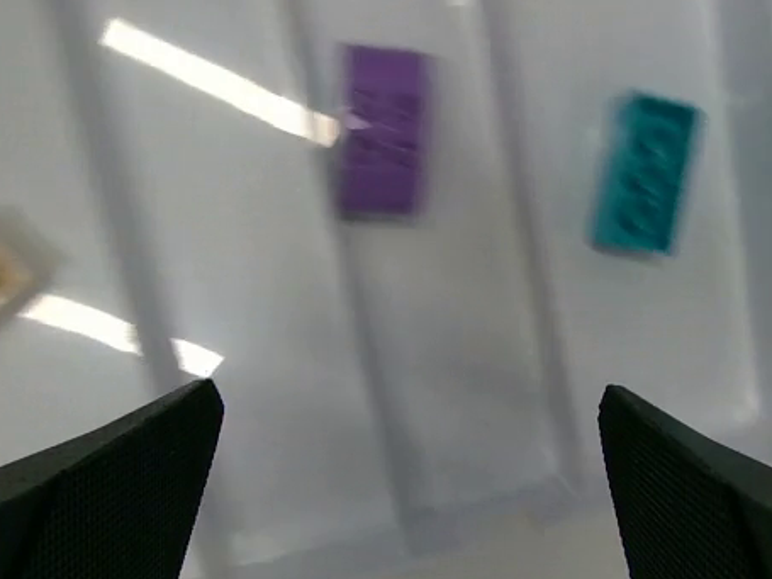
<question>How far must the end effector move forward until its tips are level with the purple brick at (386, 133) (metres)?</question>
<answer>Roughly 0.121 m.</answer>
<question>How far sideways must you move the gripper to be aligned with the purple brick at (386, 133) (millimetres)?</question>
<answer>13 mm left.</answer>
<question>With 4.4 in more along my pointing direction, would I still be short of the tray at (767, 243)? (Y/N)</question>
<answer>Y.</answer>
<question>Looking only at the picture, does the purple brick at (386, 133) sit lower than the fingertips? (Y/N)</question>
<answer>N.</answer>
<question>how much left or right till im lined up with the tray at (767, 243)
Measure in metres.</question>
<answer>0.159 m right.</answer>
